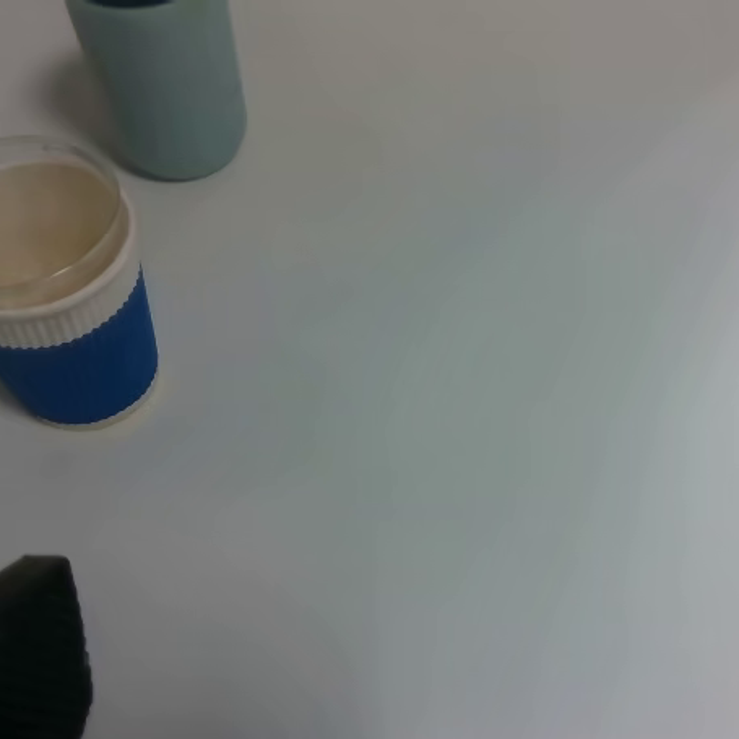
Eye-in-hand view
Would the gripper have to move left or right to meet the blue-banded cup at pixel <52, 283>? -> Left
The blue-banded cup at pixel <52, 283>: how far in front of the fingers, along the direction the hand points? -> 20.3 cm
